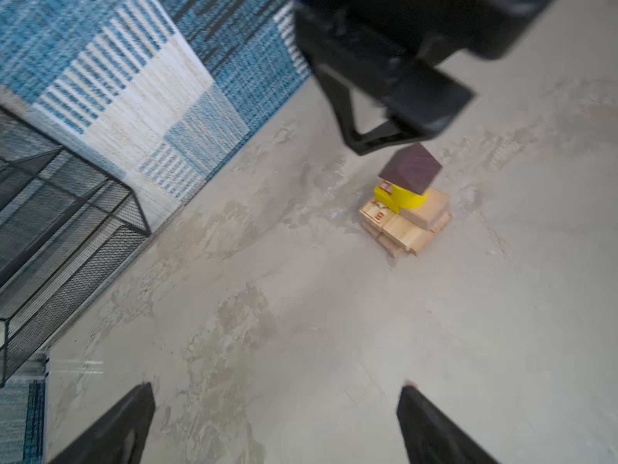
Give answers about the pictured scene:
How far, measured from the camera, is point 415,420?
3.38 inches

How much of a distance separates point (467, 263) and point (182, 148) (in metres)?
0.457

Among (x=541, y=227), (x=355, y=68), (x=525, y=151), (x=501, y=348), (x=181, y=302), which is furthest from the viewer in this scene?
(x=181, y=302)

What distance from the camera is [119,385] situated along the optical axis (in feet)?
1.201

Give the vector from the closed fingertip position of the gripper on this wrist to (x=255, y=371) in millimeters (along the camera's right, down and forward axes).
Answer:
(-52, 105, 211)

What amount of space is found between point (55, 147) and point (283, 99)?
394 millimetres

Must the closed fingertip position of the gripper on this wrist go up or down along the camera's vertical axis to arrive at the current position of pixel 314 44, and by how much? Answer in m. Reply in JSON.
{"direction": "up", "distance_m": 0.111}

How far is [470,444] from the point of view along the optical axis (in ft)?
0.229

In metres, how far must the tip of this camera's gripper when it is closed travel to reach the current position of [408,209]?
0.200

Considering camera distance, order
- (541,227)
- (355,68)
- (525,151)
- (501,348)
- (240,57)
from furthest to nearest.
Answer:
1. (240,57)
2. (525,151)
3. (541,227)
4. (501,348)
5. (355,68)

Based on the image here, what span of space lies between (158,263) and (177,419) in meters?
0.235

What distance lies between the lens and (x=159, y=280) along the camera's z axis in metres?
0.424

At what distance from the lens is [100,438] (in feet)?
0.201

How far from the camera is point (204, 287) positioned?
382 mm

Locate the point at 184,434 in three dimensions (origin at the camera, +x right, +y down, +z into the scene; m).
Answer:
(-0.151, 0.229, 0.304)

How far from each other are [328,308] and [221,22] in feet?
1.405

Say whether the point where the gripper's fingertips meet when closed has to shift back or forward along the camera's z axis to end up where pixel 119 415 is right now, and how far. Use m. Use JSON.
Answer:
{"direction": "back", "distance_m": 0.026}

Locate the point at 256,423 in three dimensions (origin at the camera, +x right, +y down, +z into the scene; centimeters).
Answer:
(-5.9, 19.4, 28.3)

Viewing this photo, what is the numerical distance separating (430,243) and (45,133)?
1.707ft

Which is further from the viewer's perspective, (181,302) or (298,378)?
(181,302)

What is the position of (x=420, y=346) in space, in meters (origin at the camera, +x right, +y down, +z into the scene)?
(0.102, 0.099, 0.263)

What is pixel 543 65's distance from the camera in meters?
0.331

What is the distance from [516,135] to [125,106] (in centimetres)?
51.5

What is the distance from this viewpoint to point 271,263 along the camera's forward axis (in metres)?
0.357

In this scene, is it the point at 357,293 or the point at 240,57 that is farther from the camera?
the point at 240,57

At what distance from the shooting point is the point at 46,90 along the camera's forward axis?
297 mm

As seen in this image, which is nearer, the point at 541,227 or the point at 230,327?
the point at 541,227
